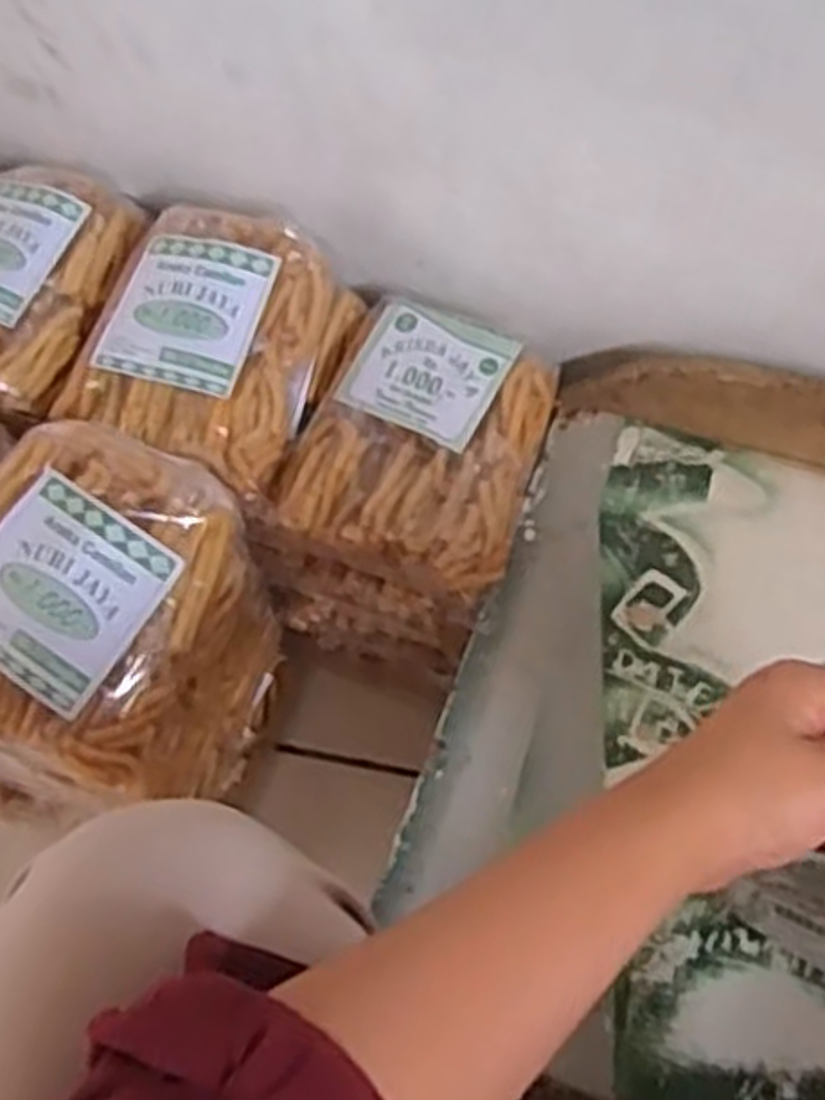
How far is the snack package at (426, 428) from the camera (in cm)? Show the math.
Endpoints: (455, 312), (374, 577)
Real size ≈ 17.2 cm
Size in pixels = sqrt((455 - 374)^2 + (577 - 312)^2) = 277 px
Focal length ≈ 1180 px
Distance = focal length * real size / size in pixels = 1180 * 17.2 / 277 = 73.3 cm
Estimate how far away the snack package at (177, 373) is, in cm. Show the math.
Endpoints: (271, 215), (166, 453)
Real size ≈ 16.3 cm
Size in pixels = sqrt((271 - 166)^2 + (453 - 215)^2) = 260 px
Distance = focal length * real size / size in pixels = 1180 * 16.3 / 260 = 74.0 cm
